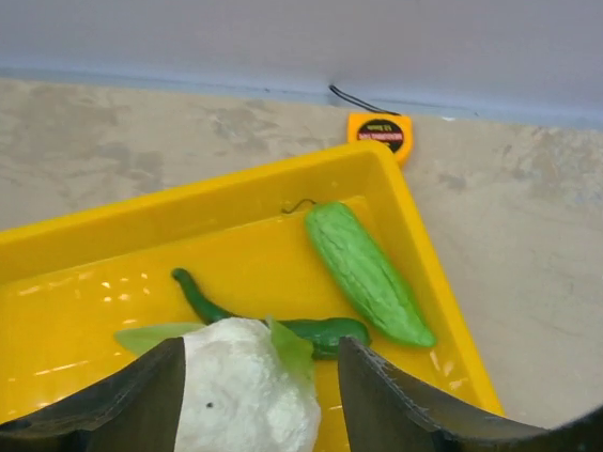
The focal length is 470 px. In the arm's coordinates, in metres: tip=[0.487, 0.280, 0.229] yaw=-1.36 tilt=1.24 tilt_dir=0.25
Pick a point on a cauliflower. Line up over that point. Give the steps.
Cauliflower: pixel (244, 399)
Going straight down, the gripper lands at: (287, 408)
Offset right in the image ≈ -0.024 m
Offset up in the image ≈ 0.004 m
Image right, in the arm's axes = (cos(yaw), sin(yaw)) = (cos(-1.36), sin(-1.36)) = (0.209, -0.978)
Image up, in the arm's axes = (-sin(yaw), cos(yaw)) = (0.978, 0.209)
Move = offset right × image right + offset up × image up = -0.024 × (0.209, -0.978) + 0.004 × (0.978, 0.209) = (-0.001, 0.024) m
New position = tip + move = (0.487, 0.280) + (-0.001, 0.024) = (0.486, 0.304) m
Length of the move = √((-0.001)² + 0.024²) = 0.024 m
Lined up already (within 0.02 m)? 0.024 ≥ 0.02, so no
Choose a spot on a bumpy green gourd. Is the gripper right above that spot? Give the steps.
Bumpy green gourd: pixel (367, 274)
Going straight down, the gripper lands at: (287, 408)
Offset right in the image ≈ 0.056 m
Offset up in the image ≈ 0.091 m
Image right, in the arm's axes = (cos(yaw), sin(yaw)) = (cos(-1.36), sin(-1.36)) = (0.209, -0.978)
Image up, in the arm's axes = (-sin(yaw), cos(yaw)) = (0.978, 0.209)
Move = offset right × image right + offset up × image up = 0.056 × (0.209, -0.978) + 0.091 × (0.978, 0.209) = (0.101, -0.036) m
New position = tip + move = (0.487, 0.280) + (0.101, -0.036) = (0.588, 0.244) m
Length of the move = √(0.101² + (-0.036)²) = 0.107 m
Lined up (within 0.02 m)? 0.107 ≥ 0.02, so no
